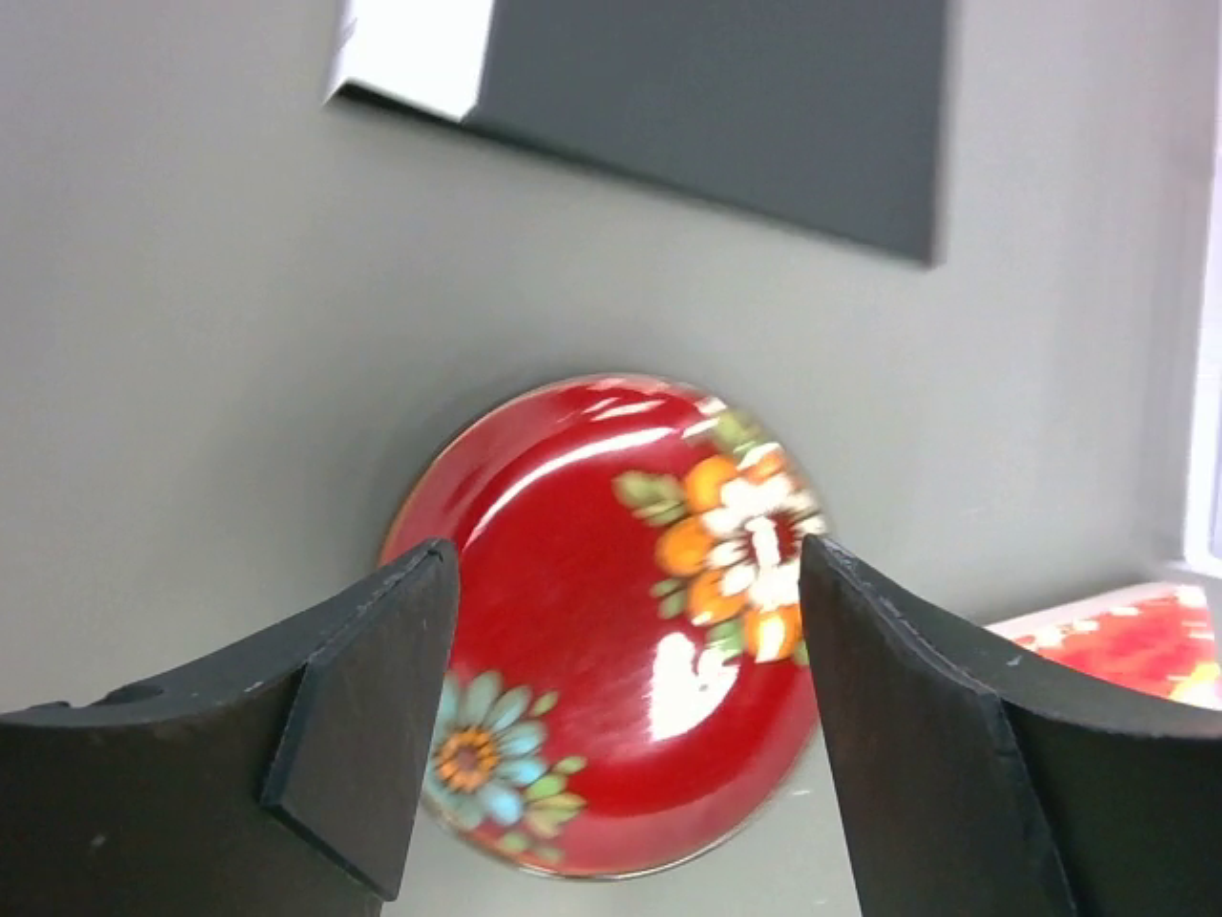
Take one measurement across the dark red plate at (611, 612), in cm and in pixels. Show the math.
Physical span ~ 15.7 cm
Edge pixels: (574, 379), (660, 868)
Span in pixels = sqrt((660 - 574)**2 + (868 - 379)**2) = 497 px
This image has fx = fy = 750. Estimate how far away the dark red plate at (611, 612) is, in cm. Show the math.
Distance = focal length * physical span / span in pixels = 750 * 15.7 / 497 = 23.7 cm
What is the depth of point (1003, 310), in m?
0.320
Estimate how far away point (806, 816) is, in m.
0.268
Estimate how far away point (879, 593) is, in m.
0.110
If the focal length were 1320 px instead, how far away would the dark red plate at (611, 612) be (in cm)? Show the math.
Distance = focal length * physical span / span in pixels = 1320 * 15.7 / 497 = 41.7 cm
